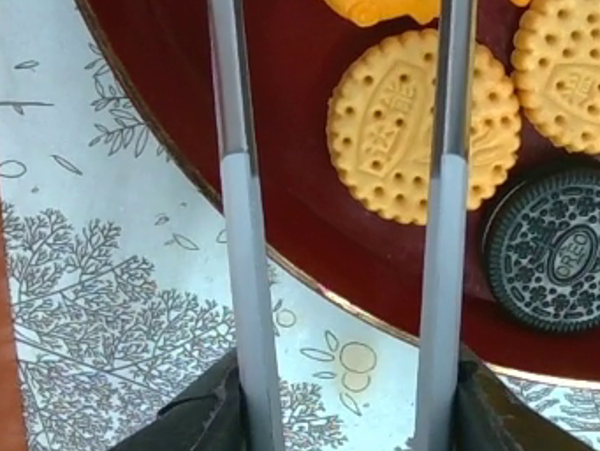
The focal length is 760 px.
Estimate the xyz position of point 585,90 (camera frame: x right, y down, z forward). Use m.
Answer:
(0.070, -0.033, 0.183)

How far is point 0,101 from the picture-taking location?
0.664 feet

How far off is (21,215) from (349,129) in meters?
0.09

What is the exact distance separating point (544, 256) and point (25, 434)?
0.16m

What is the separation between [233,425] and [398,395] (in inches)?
5.05

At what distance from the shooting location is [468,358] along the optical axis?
0.13 metres

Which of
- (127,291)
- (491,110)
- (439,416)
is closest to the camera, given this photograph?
(439,416)

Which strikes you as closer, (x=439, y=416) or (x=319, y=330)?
(x=439, y=416)

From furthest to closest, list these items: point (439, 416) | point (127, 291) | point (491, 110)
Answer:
1. point (127, 291)
2. point (491, 110)
3. point (439, 416)

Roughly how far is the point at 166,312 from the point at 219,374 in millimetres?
101

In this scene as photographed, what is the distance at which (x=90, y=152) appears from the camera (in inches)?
8.11

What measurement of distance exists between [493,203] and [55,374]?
0.14m

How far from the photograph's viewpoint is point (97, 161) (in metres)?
0.21

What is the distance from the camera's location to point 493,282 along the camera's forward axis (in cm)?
19.8

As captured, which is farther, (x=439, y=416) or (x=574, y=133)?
(x=574, y=133)

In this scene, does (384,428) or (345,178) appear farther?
(384,428)

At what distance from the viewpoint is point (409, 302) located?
19.8cm

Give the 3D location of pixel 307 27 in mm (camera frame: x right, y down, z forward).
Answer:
(2, -49, 191)

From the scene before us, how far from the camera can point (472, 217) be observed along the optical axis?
20.2 centimetres

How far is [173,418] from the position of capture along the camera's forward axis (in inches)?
4.03

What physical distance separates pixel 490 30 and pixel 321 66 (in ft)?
0.14

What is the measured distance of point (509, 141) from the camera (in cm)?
18.7

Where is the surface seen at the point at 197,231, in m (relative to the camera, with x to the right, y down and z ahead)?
(-0.028, 0.002, 0.212)
